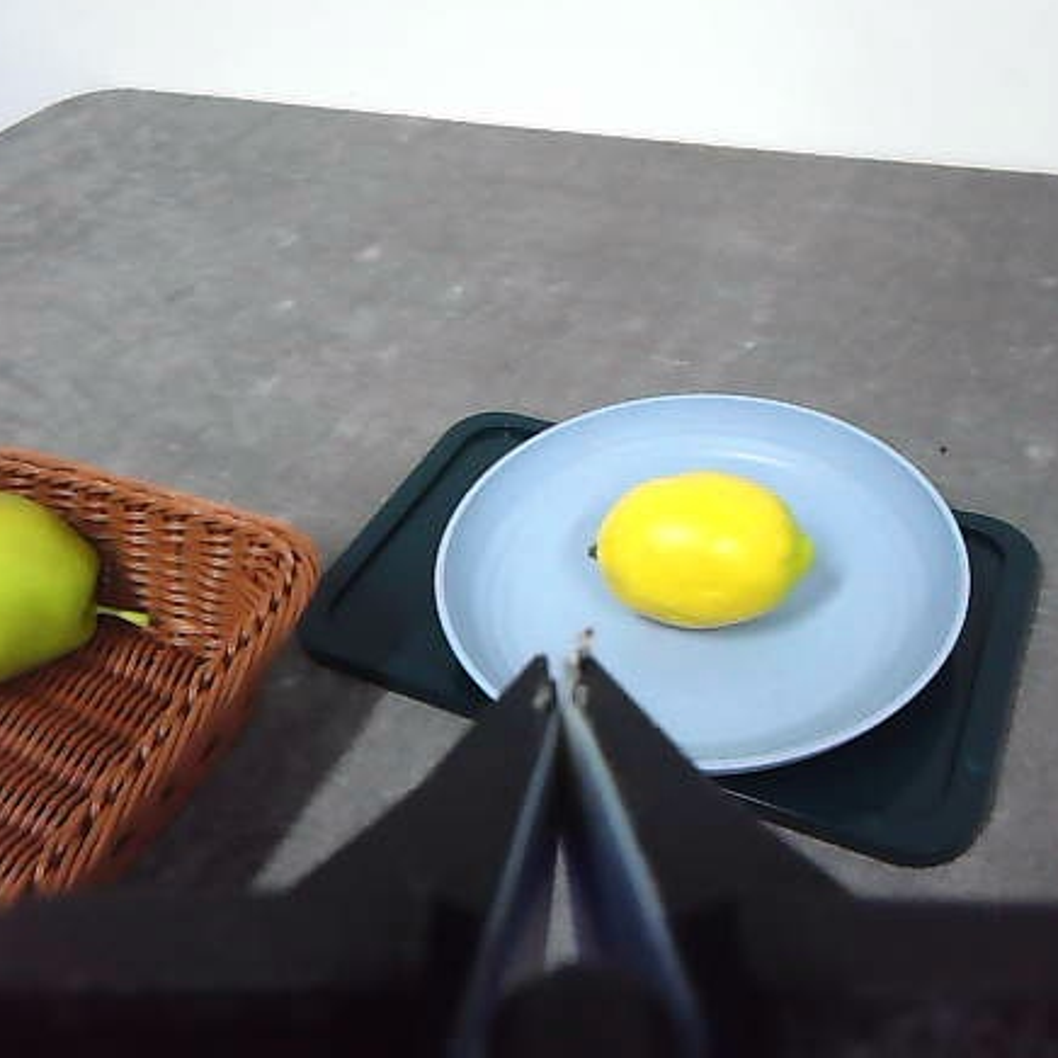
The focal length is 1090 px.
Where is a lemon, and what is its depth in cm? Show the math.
Position in the image: (702, 552)
Opposite edges: (595, 549), (814, 549)
Size in the image = 814 − 595 = 219 px
Physical size ≈ 8.0 cm
Distance from the camera = focal length × physical size / size in the image = 1090 × 8.0 / 219 = 39.8 cm
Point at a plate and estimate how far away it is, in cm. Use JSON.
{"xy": [874, 619], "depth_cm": 41.1}
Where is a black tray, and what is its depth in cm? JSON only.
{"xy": [933, 777], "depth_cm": 36.5}
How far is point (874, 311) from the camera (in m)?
0.596
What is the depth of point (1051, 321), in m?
0.573
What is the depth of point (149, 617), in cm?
43.8
